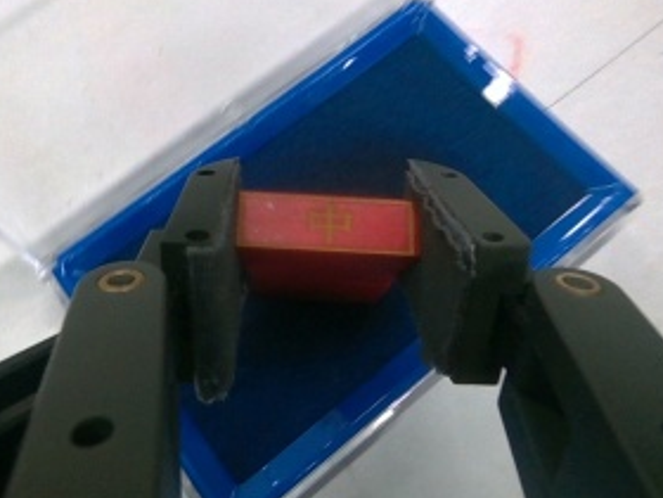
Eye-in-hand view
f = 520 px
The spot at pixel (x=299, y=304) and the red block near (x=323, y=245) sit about 4cm from each other.
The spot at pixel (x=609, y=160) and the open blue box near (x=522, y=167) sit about 4cm from each other.
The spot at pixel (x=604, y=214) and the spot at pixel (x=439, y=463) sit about 8cm from each other.
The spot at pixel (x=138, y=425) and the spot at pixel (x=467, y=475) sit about 11cm from each other.
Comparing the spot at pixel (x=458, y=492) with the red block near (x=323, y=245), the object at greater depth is the spot at pixel (x=458, y=492).
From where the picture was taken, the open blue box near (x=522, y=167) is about 14cm away.
